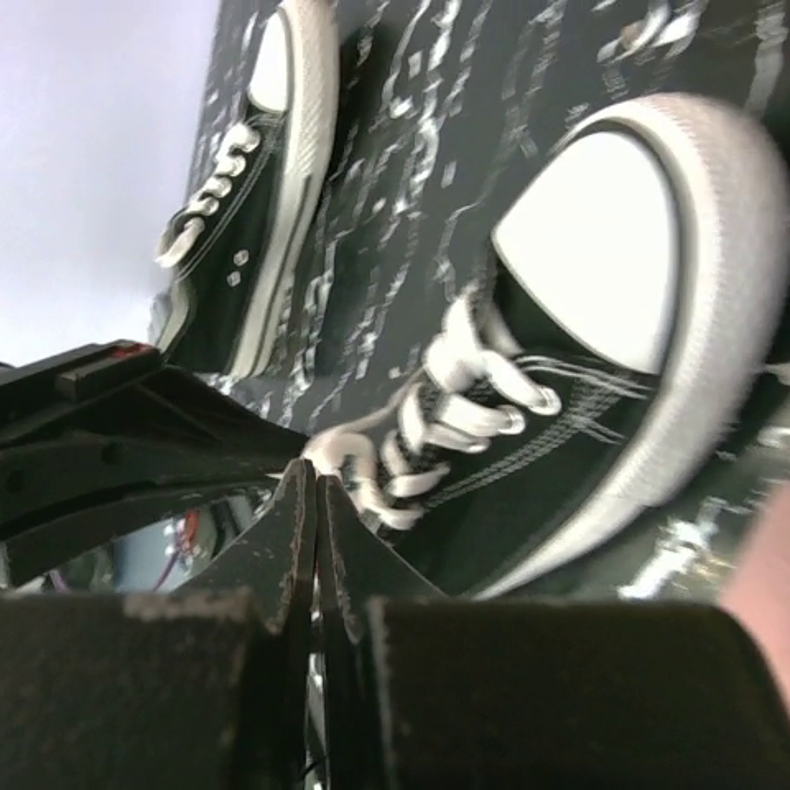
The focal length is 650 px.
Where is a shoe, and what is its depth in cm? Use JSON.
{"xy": [586, 374], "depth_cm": 16.8}
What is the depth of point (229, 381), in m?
0.553
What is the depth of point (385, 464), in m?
0.207
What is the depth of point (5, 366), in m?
0.261
